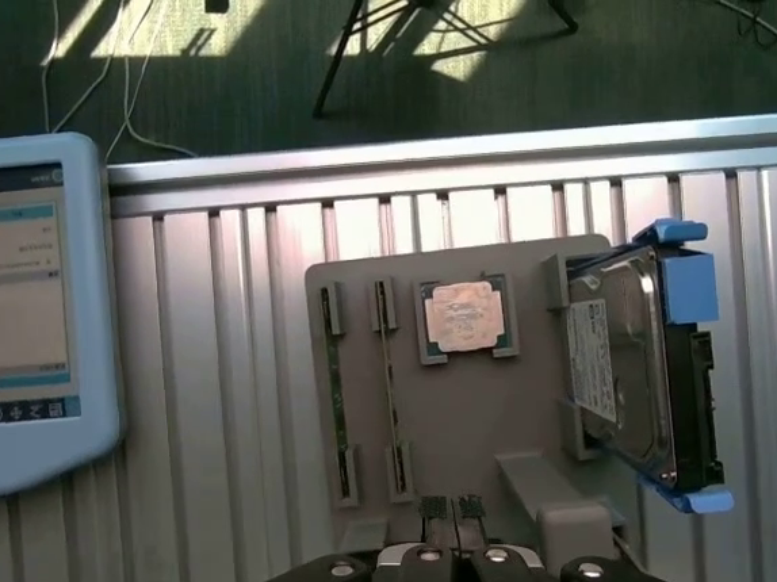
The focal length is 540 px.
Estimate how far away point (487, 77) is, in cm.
118.1
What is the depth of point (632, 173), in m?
0.365
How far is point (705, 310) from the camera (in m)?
0.207
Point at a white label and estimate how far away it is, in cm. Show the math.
Location: (586, 317)
Edge pixels: (585, 302), (595, 412)
Size in pixels = sqrt((595 - 585)**2 + (412 - 302)**2) = 110 px
True size ~ 6.1 cm
Depth = focal length * true size / size in pixels = 540 * 6.1 / 110 = 29.9 cm
